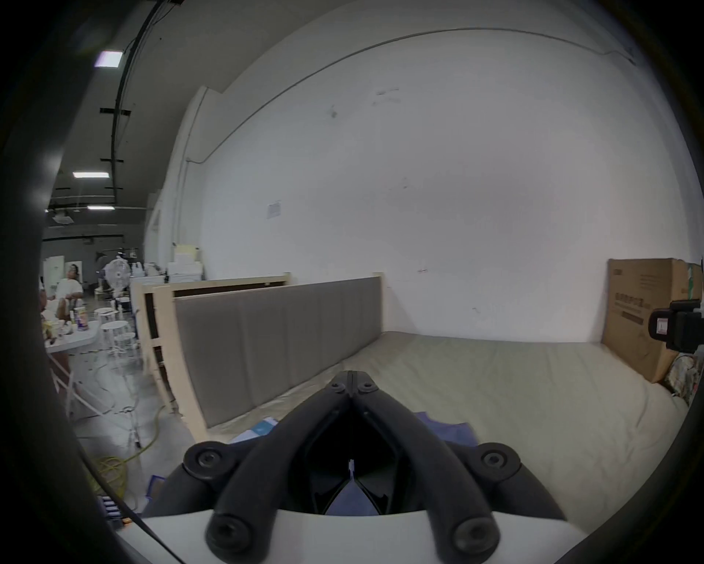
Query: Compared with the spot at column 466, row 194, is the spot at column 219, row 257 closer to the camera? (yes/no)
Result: no
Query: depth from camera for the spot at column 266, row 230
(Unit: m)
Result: 1.96 m
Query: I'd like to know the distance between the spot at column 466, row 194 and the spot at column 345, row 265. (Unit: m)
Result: 0.95 m
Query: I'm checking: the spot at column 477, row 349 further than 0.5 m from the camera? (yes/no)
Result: yes
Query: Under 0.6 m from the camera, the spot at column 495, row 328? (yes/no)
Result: no
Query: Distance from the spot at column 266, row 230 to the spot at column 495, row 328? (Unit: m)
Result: 2.11 m
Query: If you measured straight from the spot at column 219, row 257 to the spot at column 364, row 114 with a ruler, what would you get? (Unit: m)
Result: 2.57 m
